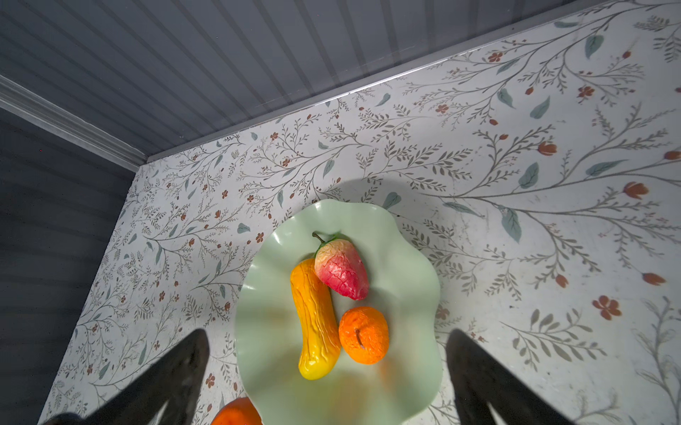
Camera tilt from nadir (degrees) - 32°
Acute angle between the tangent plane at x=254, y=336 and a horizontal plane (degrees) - 55°
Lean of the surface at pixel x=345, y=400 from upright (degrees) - 37°
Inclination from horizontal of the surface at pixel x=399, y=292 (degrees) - 45°
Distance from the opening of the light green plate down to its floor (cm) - 5.8 cm
